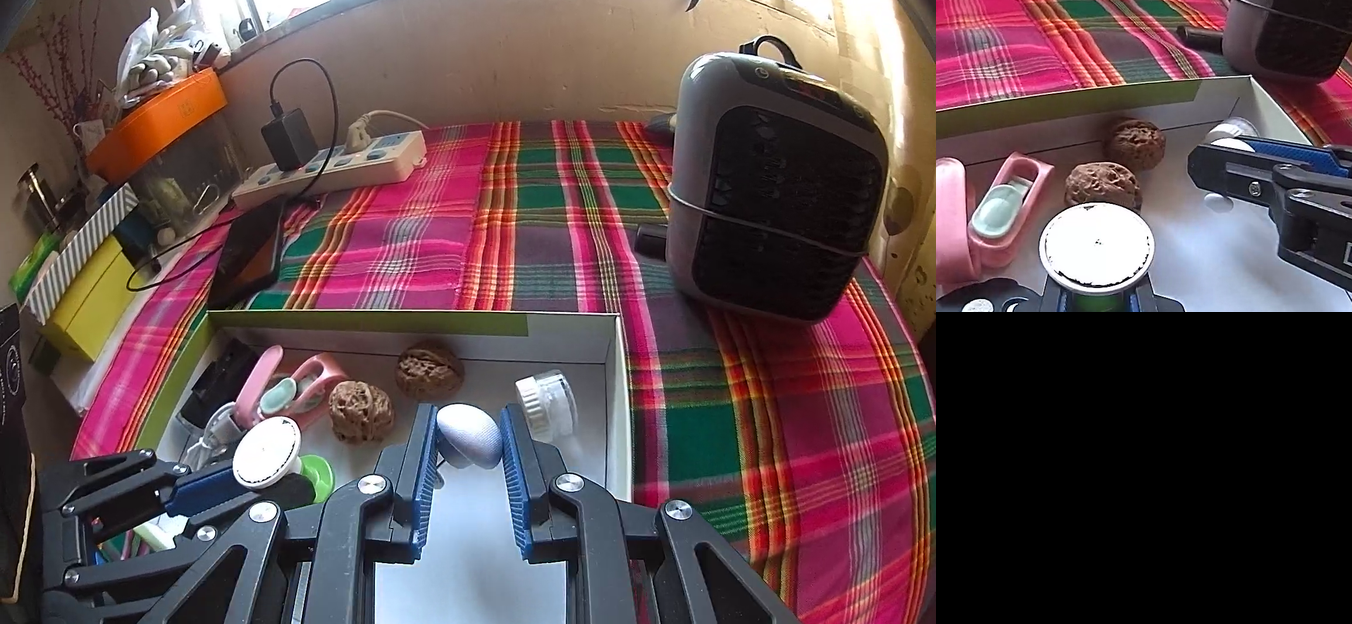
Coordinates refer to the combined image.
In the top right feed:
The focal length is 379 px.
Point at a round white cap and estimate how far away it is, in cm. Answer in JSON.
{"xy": [1097, 247], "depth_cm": 10.8}
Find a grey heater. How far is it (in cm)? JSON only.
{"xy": [1296, 1], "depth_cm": 21.3}
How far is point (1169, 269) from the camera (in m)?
0.152
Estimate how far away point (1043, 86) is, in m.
0.215
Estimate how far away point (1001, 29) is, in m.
0.248
